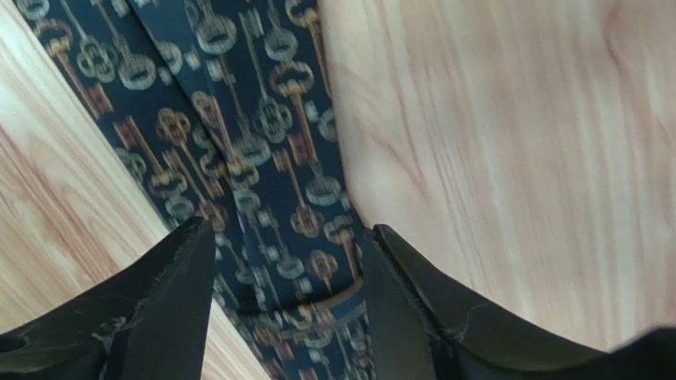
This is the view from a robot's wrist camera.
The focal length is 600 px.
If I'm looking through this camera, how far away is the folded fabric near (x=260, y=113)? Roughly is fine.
About 17 centimetres.
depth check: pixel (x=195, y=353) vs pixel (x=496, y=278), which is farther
I'd go with pixel (x=496, y=278).
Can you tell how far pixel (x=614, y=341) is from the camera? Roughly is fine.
Somewhere near 24 centimetres.
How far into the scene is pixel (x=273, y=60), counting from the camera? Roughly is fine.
Somewhere near 16 centimetres.
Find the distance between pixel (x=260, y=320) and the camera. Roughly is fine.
Looks like 23 centimetres.
